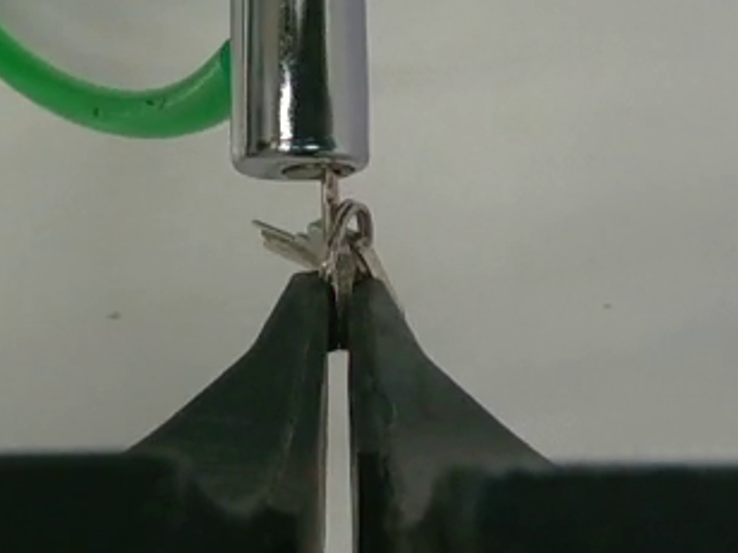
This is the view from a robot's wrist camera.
What's farther from the viewpoint: the chrome cylindrical lock barrel near (298, 44) or pixel (487, 235)?
A: the chrome cylindrical lock barrel near (298, 44)
B: pixel (487, 235)
B: pixel (487, 235)
Between the small silver key near (334, 242) and pixel (444, 1), what's closest to the camera?
A: pixel (444, 1)
B: the small silver key near (334, 242)
B: the small silver key near (334, 242)
Of the two, pixel (581, 302) and pixel (372, 197), which is closest to the camera?
A: pixel (372, 197)
B: pixel (581, 302)
A: pixel (372, 197)
